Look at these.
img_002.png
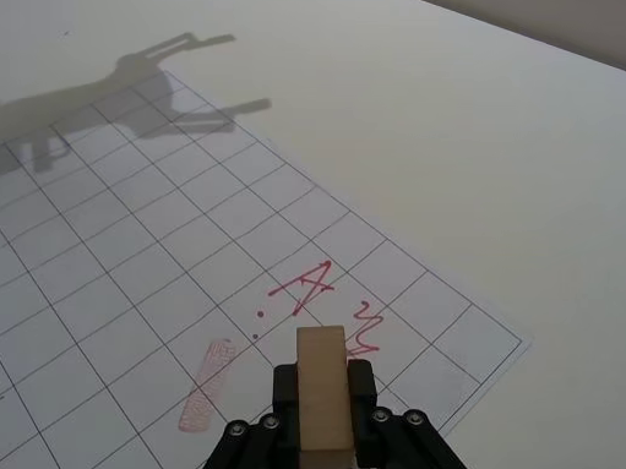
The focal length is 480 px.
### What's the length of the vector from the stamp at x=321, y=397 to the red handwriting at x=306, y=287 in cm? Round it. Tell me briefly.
About 8 centimeters apart.

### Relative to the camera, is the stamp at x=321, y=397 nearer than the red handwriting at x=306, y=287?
Yep

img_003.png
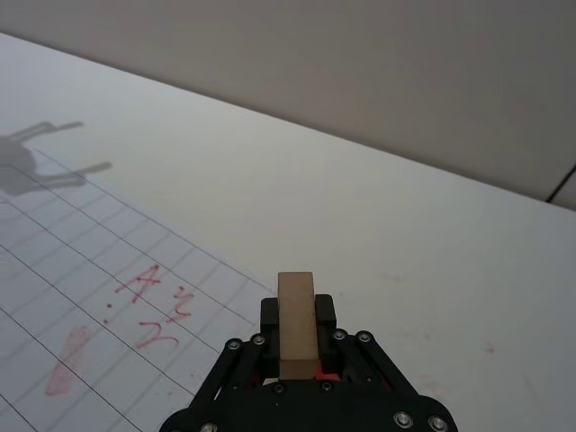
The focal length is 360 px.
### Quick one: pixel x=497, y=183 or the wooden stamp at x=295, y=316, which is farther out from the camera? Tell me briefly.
It's pixel x=497, y=183.

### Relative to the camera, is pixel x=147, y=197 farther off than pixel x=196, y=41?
Nope

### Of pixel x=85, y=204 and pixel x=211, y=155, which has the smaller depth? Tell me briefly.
Pixel x=85, y=204 sits closer.

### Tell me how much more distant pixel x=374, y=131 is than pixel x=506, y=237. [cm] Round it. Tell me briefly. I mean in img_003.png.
About 8 centimeters.

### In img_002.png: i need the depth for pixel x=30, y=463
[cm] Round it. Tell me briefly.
The camera is 19 centimeters from pixel x=30, y=463.

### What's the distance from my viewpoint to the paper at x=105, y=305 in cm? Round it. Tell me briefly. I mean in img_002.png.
Maybe 23 centimeters.

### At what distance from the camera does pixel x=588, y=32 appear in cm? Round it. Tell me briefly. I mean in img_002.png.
Maybe 34 centimeters.

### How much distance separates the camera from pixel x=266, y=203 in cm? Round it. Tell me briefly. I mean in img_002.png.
Approximately 26 centimeters.

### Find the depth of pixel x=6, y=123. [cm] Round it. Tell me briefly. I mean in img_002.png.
It's about 31 centimeters away.

